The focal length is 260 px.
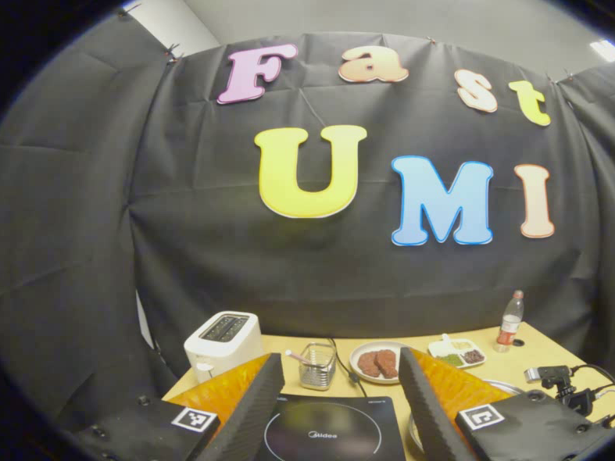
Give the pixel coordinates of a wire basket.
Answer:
(316, 365)

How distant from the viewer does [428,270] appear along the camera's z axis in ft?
2.48

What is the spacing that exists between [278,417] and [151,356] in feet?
2.56

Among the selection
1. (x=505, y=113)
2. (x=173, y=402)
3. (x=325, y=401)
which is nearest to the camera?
(x=173, y=402)

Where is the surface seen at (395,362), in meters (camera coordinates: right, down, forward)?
(0.254, 0.448, 0.617)

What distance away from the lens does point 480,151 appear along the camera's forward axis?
698mm

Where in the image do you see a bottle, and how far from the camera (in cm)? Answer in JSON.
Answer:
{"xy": [511, 319], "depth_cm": 53.2}

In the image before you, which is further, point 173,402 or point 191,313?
point 191,313

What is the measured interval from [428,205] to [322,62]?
0.74m

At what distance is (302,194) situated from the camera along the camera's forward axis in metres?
0.78

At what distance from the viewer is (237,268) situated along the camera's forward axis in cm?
83.2

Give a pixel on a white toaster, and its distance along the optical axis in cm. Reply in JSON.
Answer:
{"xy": [224, 342], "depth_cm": 52.3}

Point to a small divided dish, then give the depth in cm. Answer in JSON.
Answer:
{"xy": [458, 352], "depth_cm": 59.5}

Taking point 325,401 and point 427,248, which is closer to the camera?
point 325,401

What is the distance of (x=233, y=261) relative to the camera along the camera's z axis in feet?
2.73

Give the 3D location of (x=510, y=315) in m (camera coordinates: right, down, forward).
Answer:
(0.626, 0.292, 0.540)

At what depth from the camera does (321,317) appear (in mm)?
825

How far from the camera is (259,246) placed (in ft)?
2.68

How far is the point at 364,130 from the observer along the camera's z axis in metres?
0.75

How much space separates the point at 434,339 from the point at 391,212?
542mm

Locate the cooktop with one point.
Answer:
(323, 448)

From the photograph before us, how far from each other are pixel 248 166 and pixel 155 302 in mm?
728
